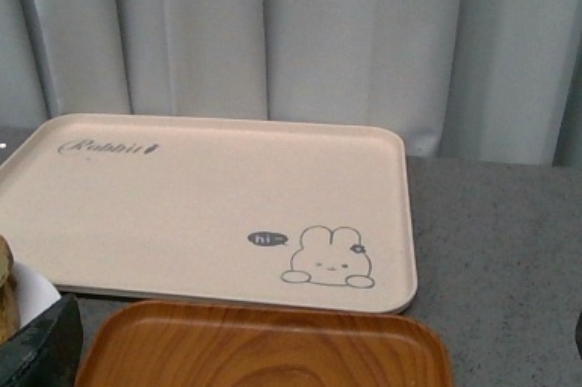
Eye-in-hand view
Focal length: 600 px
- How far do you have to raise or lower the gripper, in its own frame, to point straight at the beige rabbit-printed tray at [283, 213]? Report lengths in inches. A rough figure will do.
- The TCP, moving up or down in the gripper's frame to center on the beige rabbit-printed tray at [283, 213], needs to go 8 in down.
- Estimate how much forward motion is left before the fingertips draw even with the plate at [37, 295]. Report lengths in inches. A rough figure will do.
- The approach-axis offset between the TCP and the plate at [37, 295] is 8 in.
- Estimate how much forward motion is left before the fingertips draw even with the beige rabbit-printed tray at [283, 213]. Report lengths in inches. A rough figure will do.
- The approach-axis offset between the TCP and the beige rabbit-printed tray at [283, 213] is 14 in.
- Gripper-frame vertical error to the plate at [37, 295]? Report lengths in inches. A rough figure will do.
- The gripper's vertical error to the plate at [37, 295], expressed in its own frame, is 7 in down.
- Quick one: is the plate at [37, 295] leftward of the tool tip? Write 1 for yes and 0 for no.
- 1
